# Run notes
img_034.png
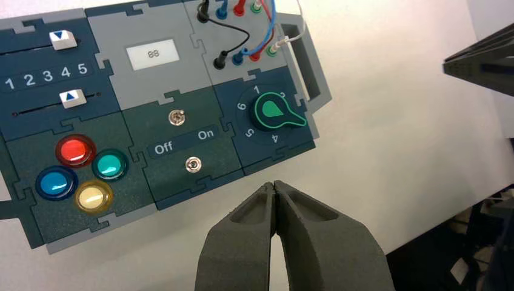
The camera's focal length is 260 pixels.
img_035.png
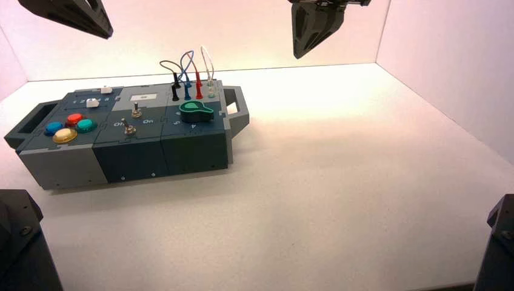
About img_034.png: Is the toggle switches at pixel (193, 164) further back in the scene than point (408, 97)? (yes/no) no
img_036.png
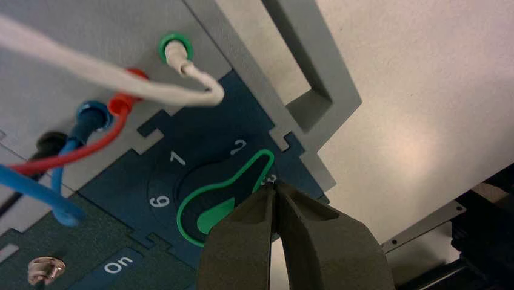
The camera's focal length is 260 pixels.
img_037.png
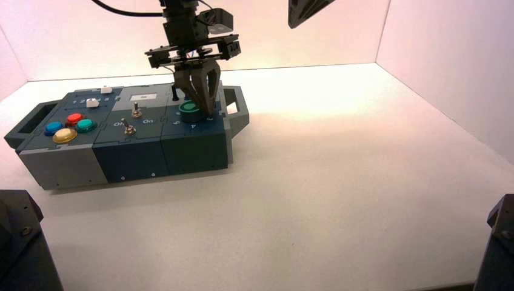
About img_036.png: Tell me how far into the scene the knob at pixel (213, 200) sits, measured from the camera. 12.6 cm
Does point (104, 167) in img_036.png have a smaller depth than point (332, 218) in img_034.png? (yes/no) no
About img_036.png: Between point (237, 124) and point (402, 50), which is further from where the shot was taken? point (402, 50)
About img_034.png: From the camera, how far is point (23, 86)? 24.1 cm
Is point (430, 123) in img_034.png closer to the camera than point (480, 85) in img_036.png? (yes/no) no
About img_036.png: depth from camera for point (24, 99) 10.6 cm
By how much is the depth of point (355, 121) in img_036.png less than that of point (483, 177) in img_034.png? 29.6 cm
